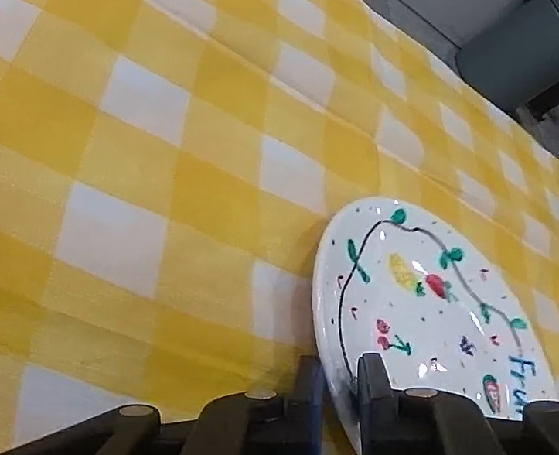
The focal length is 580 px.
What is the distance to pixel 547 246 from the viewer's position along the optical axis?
31.9 cm

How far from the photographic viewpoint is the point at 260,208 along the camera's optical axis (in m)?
0.18

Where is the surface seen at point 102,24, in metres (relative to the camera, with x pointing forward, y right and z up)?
(0.171, -0.058, 0.064)

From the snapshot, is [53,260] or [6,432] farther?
[53,260]

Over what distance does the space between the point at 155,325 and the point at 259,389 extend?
0.03 meters

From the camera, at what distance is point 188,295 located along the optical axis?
14.7 centimetres

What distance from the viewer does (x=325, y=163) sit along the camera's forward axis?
21.2 centimetres

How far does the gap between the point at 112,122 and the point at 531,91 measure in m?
1.60

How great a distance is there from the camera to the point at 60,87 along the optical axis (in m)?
0.15

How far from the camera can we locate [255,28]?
0.740ft

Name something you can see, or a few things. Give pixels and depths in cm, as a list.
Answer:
- yellow checked tablecloth (34,118): 14.0 cm
- teal bin (538,47): 140.9 cm

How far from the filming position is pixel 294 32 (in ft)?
0.80

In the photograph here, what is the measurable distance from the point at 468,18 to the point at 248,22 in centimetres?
155.3

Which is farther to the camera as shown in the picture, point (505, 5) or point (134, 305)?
point (505, 5)

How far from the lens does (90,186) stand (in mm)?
143

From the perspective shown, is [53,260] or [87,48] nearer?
[53,260]

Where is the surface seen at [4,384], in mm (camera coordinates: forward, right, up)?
(107, -58, -32)

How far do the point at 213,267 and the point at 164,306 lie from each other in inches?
0.83
